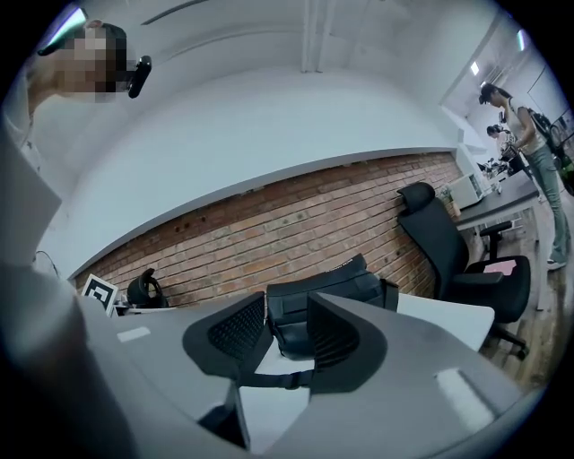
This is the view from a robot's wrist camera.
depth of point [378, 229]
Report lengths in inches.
around 27.9 in
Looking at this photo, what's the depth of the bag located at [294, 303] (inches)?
around 12.5 in
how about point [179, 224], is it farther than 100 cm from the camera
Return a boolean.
false
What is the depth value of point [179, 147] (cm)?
around 68.6 cm
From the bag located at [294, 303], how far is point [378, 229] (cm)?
around 67.7 cm
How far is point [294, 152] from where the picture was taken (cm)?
around 66.1 cm
